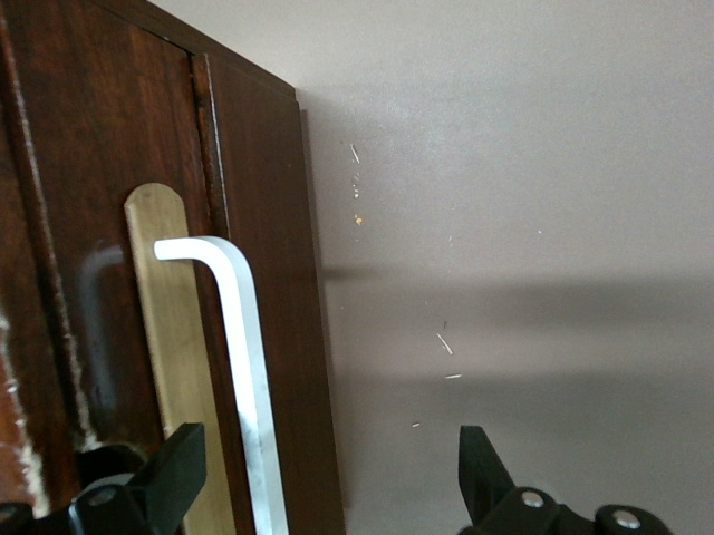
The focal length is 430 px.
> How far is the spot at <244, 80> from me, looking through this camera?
8.7in
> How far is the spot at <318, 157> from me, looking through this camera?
11.6in
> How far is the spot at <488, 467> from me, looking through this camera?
4.7in
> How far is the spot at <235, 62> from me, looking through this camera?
8.7in
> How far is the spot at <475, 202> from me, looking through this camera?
10.8in
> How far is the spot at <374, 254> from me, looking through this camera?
11.7in
